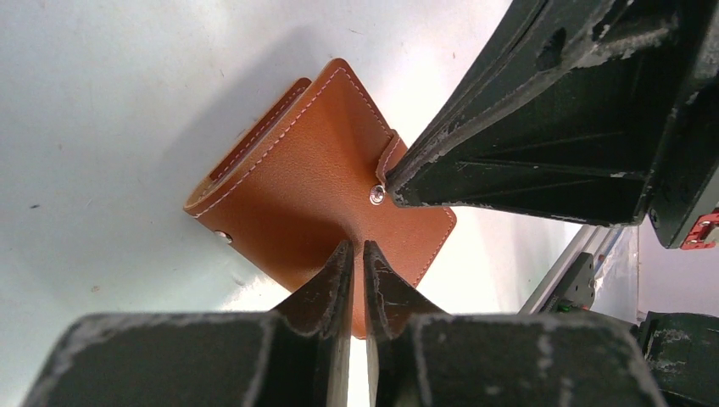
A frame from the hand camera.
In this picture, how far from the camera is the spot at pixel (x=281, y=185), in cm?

12.7 cm

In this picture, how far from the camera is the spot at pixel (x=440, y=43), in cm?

20.8 cm

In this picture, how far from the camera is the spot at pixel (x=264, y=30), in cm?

14.0 cm

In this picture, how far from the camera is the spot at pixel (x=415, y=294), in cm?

8.9 cm

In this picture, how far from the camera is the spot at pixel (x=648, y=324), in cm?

30.0 cm

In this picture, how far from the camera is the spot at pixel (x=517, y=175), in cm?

12.0 cm

